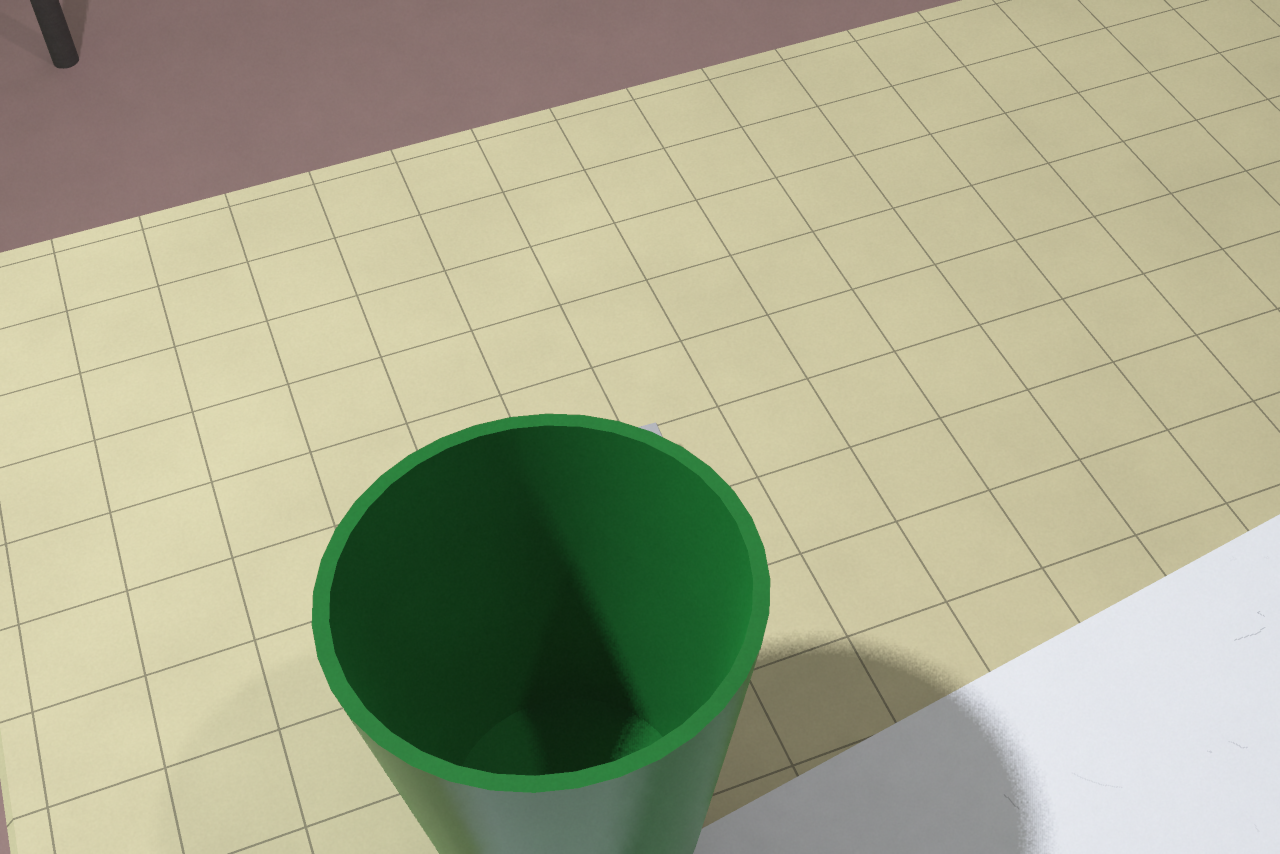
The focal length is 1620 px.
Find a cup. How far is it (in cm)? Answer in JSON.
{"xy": [546, 634], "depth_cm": 34.1}
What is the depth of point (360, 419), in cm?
41.8
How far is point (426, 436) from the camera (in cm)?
41.4
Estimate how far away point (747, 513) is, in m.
0.289
